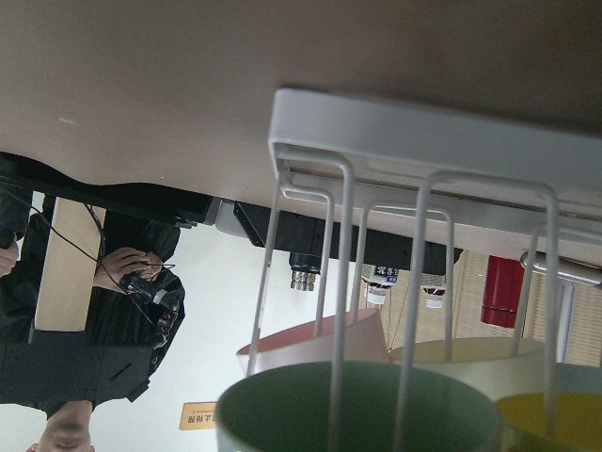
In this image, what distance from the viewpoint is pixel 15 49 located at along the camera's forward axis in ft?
0.396

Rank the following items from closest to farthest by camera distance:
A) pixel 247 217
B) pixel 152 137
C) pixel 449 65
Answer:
1. pixel 449 65
2. pixel 152 137
3. pixel 247 217

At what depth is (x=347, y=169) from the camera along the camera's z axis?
0.465 feet

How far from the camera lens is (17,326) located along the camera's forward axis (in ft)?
4.121

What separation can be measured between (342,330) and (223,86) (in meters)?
0.083

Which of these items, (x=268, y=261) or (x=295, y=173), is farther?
(x=295, y=173)

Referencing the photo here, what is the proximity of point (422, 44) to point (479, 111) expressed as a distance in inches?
1.51

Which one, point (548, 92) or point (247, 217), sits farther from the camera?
point (247, 217)

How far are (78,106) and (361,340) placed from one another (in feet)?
0.508

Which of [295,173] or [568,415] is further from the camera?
[295,173]

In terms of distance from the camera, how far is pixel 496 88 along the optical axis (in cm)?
9.9

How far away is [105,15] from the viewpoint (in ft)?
0.305

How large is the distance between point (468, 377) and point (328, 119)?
136 millimetres

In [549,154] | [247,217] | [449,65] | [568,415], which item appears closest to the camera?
[449,65]

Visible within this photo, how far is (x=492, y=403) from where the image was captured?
122 millimetres

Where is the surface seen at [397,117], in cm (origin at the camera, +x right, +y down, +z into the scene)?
(2.5, -2.9, 11.5)

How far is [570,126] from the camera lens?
0.378ft

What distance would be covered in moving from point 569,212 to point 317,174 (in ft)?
0.444

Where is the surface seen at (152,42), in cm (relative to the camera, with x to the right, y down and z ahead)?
(-3.5, -4.4, 10.3)

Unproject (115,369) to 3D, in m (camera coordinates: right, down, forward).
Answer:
(-0.429, 0.324, 1.006)

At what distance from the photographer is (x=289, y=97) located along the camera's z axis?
0.116 meters

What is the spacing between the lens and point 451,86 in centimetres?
10.3

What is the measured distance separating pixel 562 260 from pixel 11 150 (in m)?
0.612
